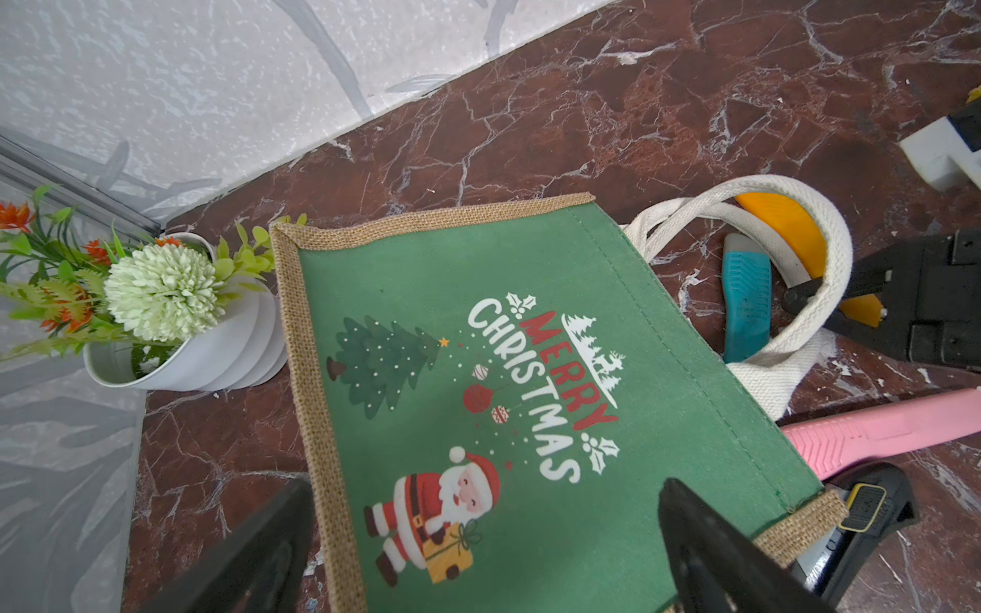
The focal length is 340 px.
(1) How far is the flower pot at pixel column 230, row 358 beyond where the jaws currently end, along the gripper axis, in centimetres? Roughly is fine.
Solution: ~19 cm
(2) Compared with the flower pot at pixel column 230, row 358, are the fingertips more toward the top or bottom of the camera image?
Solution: bottom
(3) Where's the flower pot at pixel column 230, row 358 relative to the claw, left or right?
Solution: left
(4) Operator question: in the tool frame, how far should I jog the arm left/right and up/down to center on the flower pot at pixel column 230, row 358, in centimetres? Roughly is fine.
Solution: left: 23 cm / down: 9 cm
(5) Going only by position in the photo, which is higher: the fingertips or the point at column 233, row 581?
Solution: the fingertips
